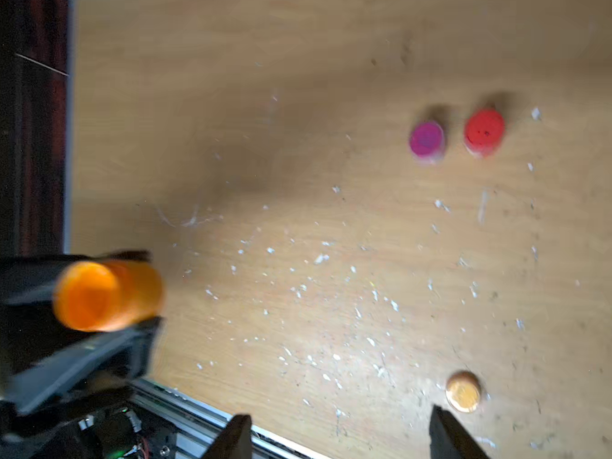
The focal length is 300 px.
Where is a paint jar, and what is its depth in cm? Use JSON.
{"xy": [108, 295], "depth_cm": 14.0}
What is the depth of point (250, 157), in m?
0.406
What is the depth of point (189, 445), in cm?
48.0
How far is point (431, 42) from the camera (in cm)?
31.0
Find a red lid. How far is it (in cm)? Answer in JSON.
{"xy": [486, 126], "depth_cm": 26.5}
